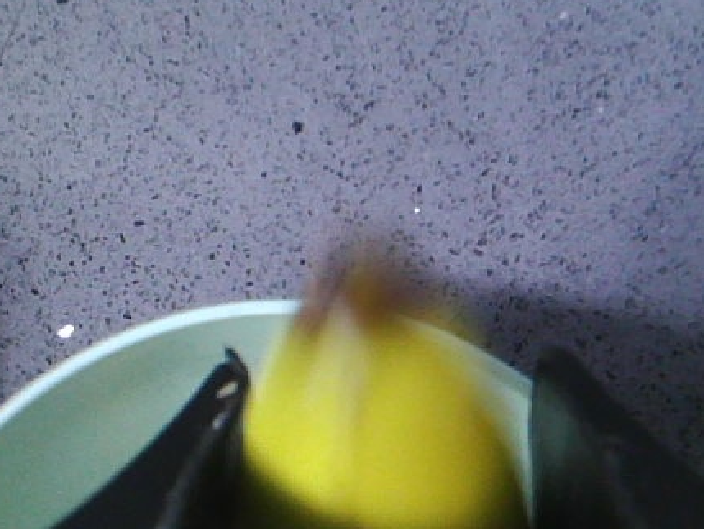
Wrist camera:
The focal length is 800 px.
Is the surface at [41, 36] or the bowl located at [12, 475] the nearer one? the bowl located at [12, 475]
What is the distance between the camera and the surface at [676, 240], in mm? about 254 mm
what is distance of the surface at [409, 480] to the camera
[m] about 0.109 m
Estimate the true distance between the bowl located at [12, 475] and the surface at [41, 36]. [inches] about 8.0 in
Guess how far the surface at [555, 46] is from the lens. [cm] about 28.0 cm
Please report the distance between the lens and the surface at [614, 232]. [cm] about 25.9 cm
